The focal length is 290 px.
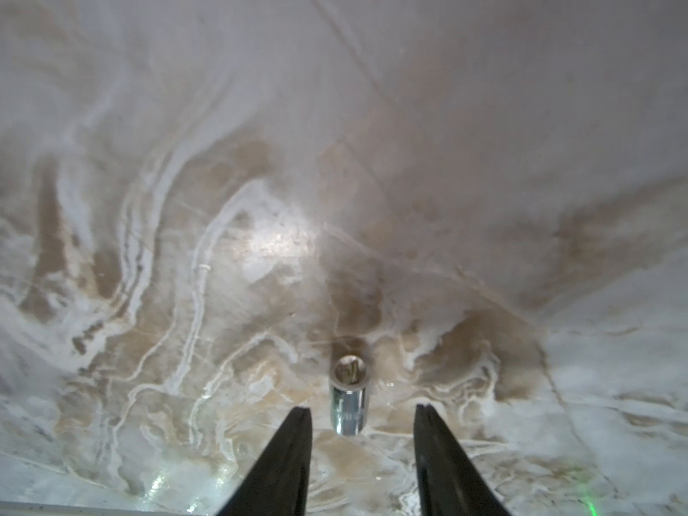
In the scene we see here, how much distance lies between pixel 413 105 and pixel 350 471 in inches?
6.09

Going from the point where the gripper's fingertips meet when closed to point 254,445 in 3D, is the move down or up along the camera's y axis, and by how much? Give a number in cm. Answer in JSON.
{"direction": "down", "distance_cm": 3.4}

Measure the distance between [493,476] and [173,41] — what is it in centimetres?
18.3

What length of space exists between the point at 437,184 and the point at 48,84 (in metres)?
0.087

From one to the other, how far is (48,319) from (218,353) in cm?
6.1

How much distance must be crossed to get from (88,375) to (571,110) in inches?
7.15

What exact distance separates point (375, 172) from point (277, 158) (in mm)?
22

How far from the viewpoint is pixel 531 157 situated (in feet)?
0.192

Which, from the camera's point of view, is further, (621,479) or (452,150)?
(621,479)

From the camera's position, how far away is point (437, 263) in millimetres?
76

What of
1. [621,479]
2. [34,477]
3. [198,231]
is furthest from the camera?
[34,477]

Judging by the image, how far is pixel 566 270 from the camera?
0.071 meters

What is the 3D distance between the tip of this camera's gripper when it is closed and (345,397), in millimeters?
11

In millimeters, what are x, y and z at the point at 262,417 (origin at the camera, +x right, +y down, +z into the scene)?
(-34, 64, 128)

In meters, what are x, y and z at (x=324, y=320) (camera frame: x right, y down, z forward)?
(-0.006, 0.018, 0.092)

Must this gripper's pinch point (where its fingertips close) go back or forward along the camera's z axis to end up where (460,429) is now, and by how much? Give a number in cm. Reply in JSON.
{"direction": "forward", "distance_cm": 1.9}

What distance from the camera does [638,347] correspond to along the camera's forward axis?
80mm

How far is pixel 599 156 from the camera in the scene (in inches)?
2.22

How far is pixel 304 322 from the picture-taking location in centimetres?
9.4

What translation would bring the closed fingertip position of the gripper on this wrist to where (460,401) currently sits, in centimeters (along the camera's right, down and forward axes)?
(3.6, -0.1, 0.9)

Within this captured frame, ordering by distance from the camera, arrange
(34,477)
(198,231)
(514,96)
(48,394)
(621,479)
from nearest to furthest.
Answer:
(514,96) → (198,231) → (621,479) → (48,394) → (34,477)

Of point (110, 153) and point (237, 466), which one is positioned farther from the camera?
point (237, 466)

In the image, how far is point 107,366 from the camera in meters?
0.122

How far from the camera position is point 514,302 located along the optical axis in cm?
7.9

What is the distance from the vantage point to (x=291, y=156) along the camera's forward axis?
2.62 inches

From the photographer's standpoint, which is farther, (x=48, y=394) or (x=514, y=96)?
(x=48, y=394)

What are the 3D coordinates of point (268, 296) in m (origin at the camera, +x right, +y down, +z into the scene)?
(-0.022, 0.011, 0.090)
